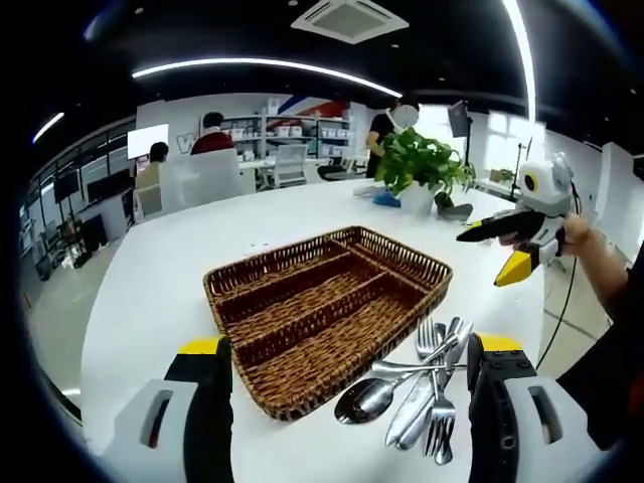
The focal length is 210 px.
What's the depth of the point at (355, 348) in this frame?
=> 9.8 inches
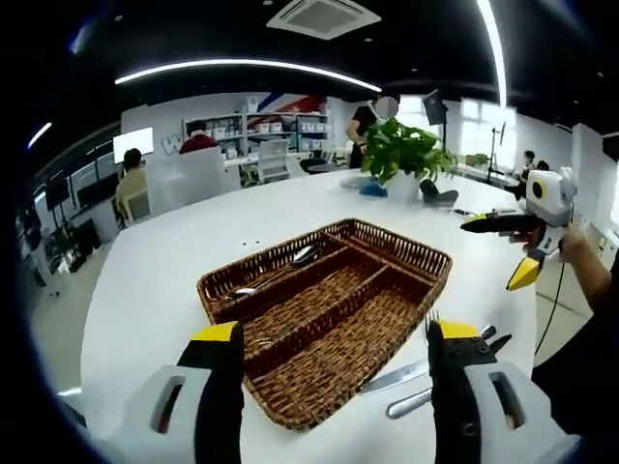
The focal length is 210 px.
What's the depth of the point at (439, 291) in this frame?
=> 11.1 inches
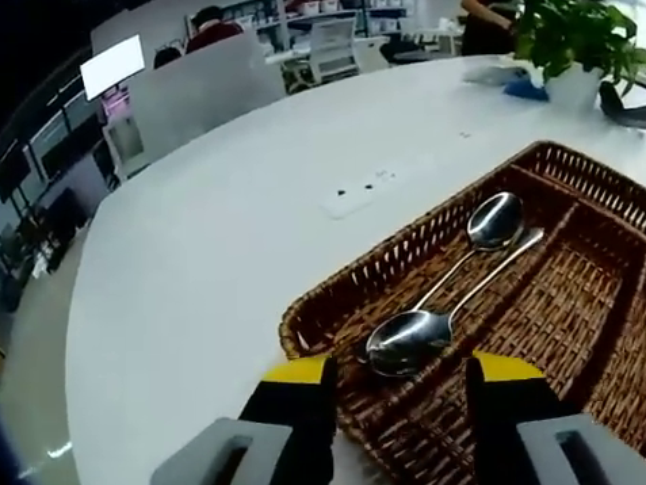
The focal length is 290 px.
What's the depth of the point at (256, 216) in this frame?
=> 13.6 inches
